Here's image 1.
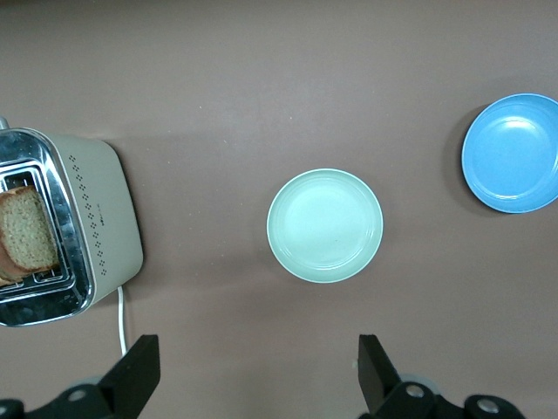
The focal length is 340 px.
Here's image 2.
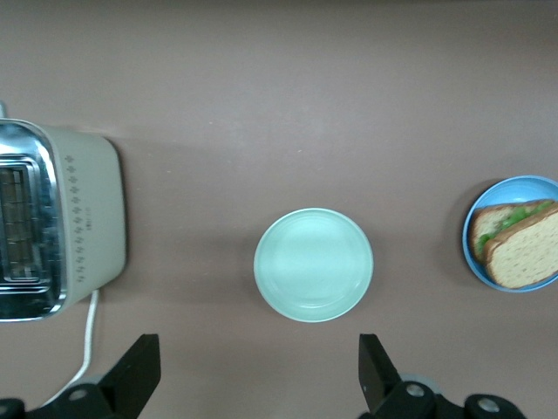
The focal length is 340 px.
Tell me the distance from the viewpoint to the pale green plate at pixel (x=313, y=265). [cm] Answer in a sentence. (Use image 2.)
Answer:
The depth at the pale green plate at pixel (x=313, y=265) is 59.2 cm.
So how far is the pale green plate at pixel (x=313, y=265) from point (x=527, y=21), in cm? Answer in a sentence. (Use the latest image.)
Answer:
The distance from the pale green plate at pixel (x=313, y=265) to point (x=527, y=21) is 52.7 cm.
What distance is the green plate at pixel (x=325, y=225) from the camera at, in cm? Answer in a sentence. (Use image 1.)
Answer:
From the look of it, the green plate at pixel (x=325, y=225) is 60.0 cm from the camera.
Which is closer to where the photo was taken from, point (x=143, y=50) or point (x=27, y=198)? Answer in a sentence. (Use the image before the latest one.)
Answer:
Point (x=143, y=50) and point (x=27, y=198) differ in depth, and the closer of them is point (x=27, y=198).
